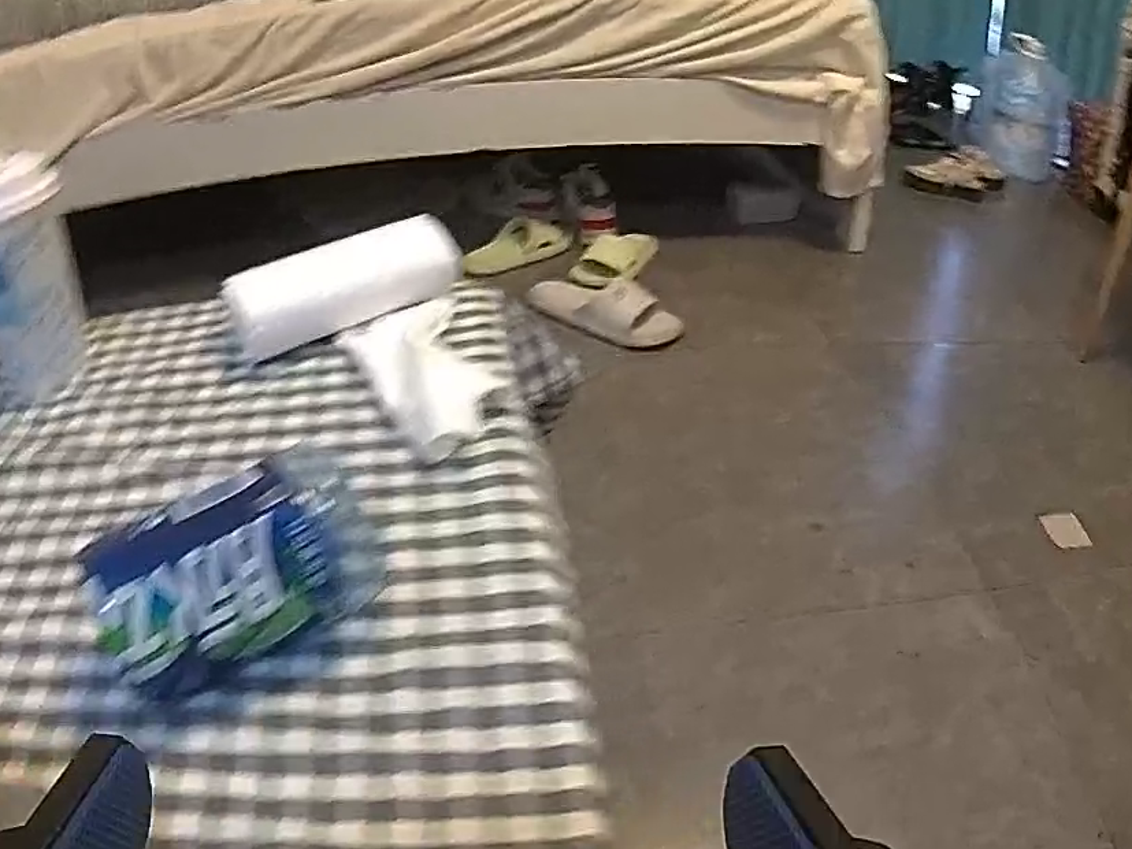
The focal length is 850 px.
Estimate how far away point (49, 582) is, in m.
0.379
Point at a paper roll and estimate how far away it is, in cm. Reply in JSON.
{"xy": [292, 301], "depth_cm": 48.9}
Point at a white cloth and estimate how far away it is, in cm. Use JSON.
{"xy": [437, 395], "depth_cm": 42.3}
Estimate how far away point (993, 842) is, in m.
0.714
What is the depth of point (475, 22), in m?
1.360
